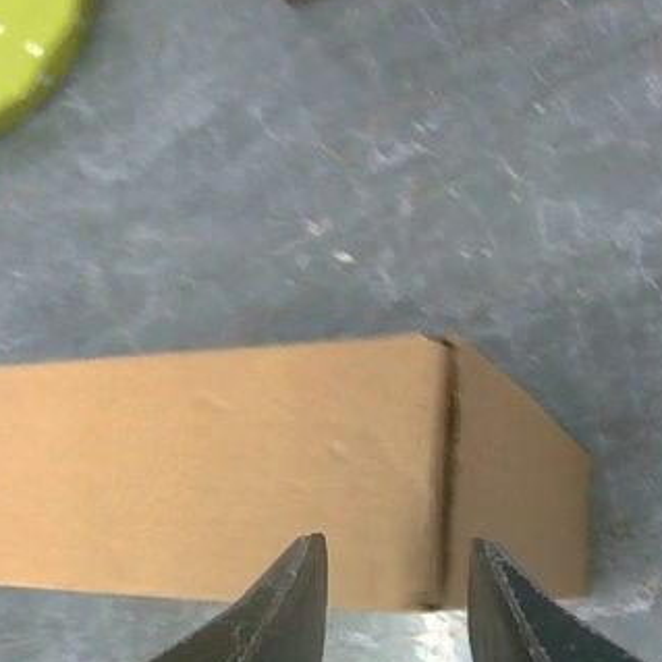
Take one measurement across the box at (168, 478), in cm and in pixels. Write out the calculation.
True span: about 6.0 cm
Opposite edges: (168, 355), (168, 596)
Span in pixels = 596 - 355 = 241 px
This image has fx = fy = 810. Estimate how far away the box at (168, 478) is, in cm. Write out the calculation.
Distance from the camera = focal length * true span / span in pixels = 810 * 6.0 / 241 = 20.2 cm
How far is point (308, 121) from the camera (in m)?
0.429
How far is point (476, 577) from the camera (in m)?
0.126
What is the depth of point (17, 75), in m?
0.506
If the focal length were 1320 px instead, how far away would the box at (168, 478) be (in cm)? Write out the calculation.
Distance from the camera = focal length * true span / span in pixels = 1320 * 6.0 / 241 = 32.9 cm
